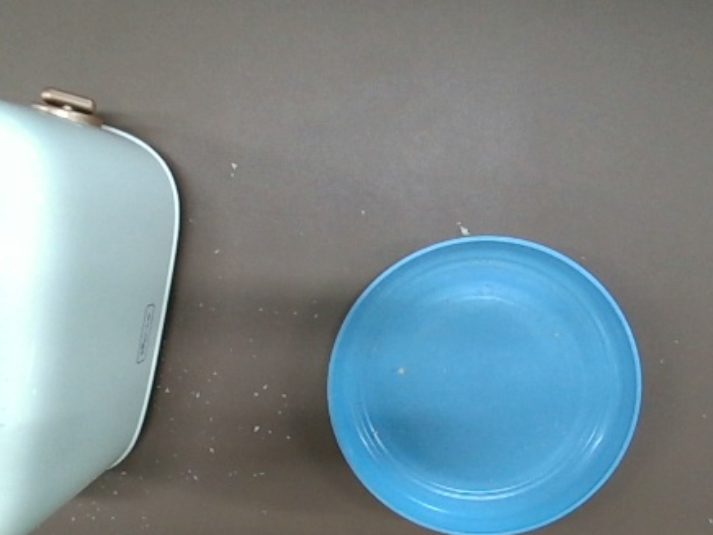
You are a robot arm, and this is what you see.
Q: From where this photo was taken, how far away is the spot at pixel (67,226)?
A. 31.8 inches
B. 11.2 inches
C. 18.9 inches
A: B
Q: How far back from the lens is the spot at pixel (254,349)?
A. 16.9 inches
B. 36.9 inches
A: A
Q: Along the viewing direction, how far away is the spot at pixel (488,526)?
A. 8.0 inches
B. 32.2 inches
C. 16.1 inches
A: C
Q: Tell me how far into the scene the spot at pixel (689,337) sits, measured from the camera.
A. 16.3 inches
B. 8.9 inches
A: A
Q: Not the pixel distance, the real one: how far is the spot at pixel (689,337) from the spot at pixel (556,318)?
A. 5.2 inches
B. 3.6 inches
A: B
